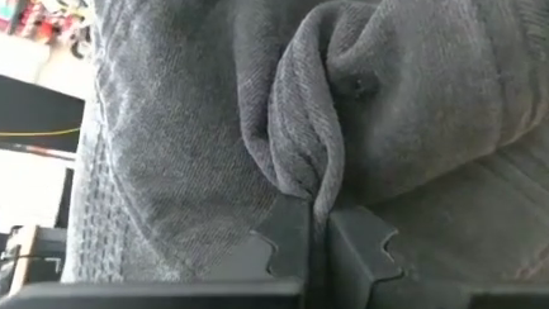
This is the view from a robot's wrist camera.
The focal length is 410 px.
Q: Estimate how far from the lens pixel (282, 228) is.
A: 79 mm
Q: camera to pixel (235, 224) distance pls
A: 112 mm
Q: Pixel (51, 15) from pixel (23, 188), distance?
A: 2248 mm
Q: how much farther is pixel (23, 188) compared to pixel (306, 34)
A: 4343 mm
